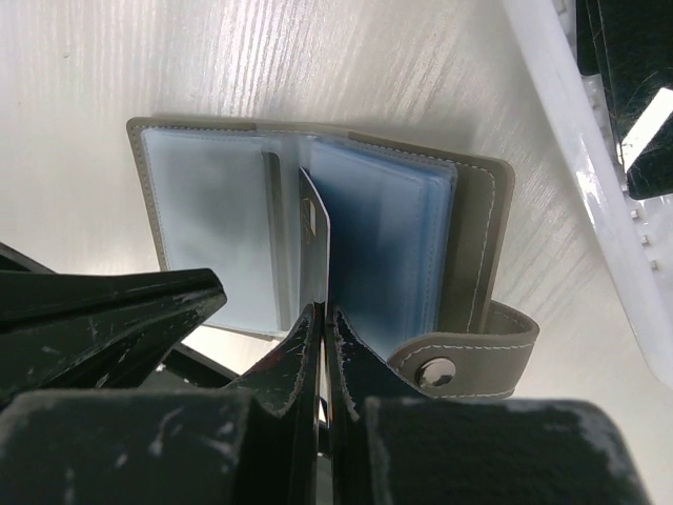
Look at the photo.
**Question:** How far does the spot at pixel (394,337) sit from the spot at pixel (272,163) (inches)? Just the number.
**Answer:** 3.2

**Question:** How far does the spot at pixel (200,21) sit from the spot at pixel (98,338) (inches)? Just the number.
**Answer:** 4.6

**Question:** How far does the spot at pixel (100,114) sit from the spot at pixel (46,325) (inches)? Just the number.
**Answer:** 4.6

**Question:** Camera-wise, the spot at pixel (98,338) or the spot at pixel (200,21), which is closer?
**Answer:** spot at pixel (98,338)

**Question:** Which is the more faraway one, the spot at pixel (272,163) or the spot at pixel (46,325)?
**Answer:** spot at pixel (272,163)

